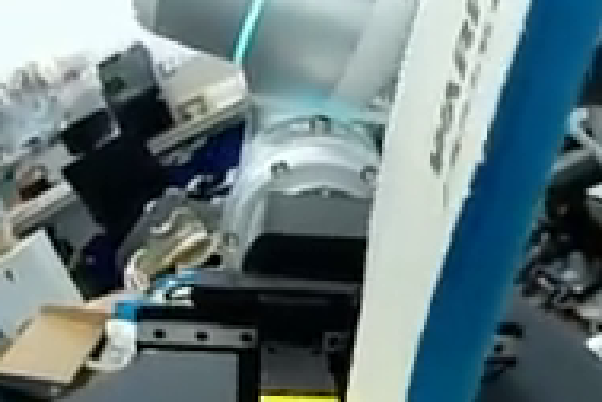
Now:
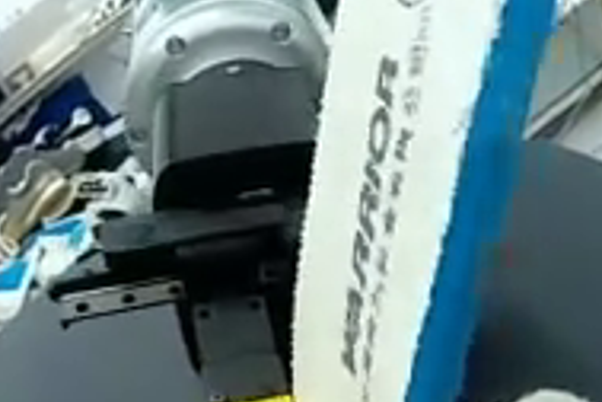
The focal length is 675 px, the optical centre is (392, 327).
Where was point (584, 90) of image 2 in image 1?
out of view
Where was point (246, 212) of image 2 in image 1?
moved
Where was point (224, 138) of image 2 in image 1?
moved
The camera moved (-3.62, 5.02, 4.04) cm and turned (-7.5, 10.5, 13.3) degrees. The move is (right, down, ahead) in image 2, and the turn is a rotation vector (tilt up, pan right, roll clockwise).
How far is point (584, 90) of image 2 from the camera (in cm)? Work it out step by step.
Match in image 1: out of view, so can't triangulate
Estimated depth: about 171.0 cm
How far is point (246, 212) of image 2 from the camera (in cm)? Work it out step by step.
Match in image 1: it moved, so can't triangulate
Estimated depth: about 19.5 cm
